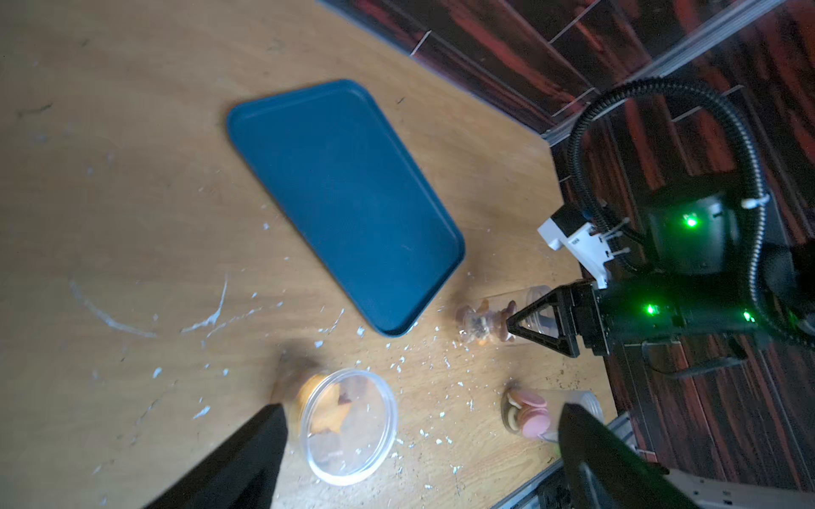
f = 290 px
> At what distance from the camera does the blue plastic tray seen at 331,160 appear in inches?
In this image, the depth of the blue plastic tray seen at 331,160 is roughly 15.0 inches.
